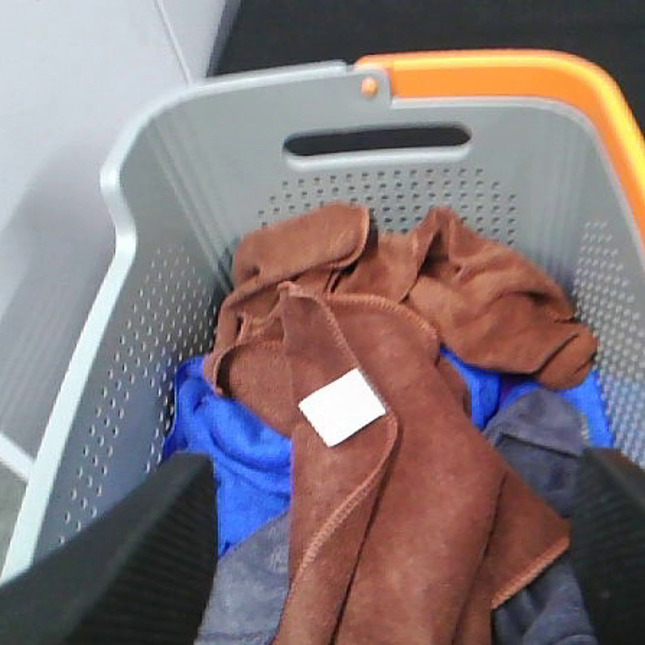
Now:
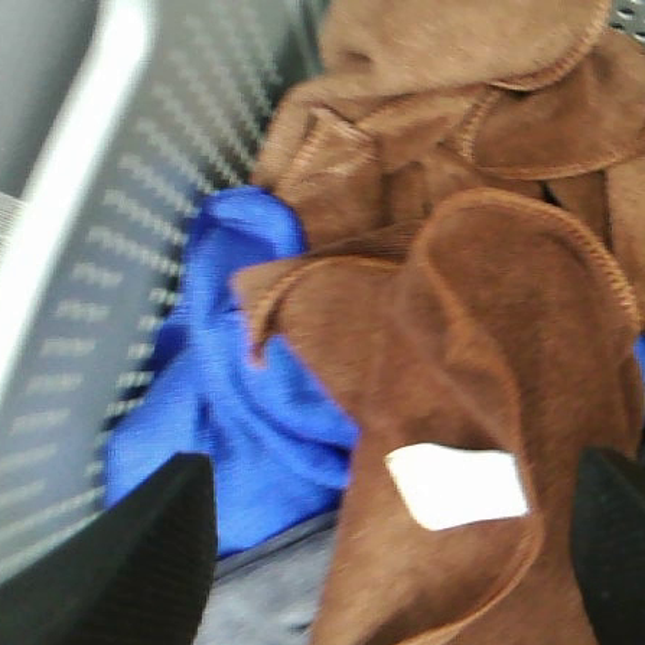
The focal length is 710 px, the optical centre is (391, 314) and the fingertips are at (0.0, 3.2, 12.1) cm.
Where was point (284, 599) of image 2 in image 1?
[270, 546]
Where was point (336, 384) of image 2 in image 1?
[274, 418]
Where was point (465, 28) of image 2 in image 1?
[300, 239]
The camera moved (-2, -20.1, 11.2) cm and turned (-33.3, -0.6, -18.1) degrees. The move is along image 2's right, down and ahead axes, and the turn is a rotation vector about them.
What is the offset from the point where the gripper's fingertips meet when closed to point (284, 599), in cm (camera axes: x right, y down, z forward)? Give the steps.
In image 1: (270, 546)
Lens distortion: small
Without the rotation = (270, 546) rotated by (33.3, 0.6, 18.1) degrees = (278, 79)
Parallax in y = 79 − 599 = -520 px
Pixels from centre = 79 − 314 = -235 px
Depth = (focal length × move down − pixels from centre × move ahead) / parallax = (710 × (-20.1) − (-235) × 11.2) / (-520) = (-14271 − (-2632)) / (-520) = -11639 / (-520) = 22.4 cm
Right of the camera = (x − centre x) × depth / focal length = (284 − 391) × 22.4 / 710 = -3.4 cm
Down from the camera = (y − centre y) × depth / focal length = (599 − 314) × 22.4 / 710 = 9.0 cm
Offset = (right, down, depth) − fingertips = (-3.4, 9.0, 22.4) − (0.0, 3.2, 12.1) = (-3.4, 5.8, 10.3) cm
Between the fingers? no
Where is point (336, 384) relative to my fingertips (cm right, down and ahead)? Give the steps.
In image 1: (274, 418)
Lens distortion: small
Without the rotation = (274, 418) rotated by (33.3, 0.6, 18.1) degrees = (311, -56)
Parallax in y = -56 − 384 = -440 px
Pixels from centre = -56 − 314 = -370 px
Depth = (focal length × move down − pixels from centre × move ahead) / parallax = (710 × (-20.1) − (-370) × 11.2) / (-440) = (-14271 − (-4144)) / (-440) = -10127 / (-440) = 23.0 cm
Right of the camera = (x − centre x) × depth / focal length = (336 − 391) × 23.0 / 710 = -1.8 cm
Down from the camera = (y − centre y) × depth / focal length = (384 − 314) × 23.0 / 710 = 2.3 cm
Offset = (right, down, depth) − fingertips = (-1.8, 2.3, 23.0) − (0.0, 3.2, 12.1) = (-1.8, -0.9, 10.9) cm
Between the fingers? no
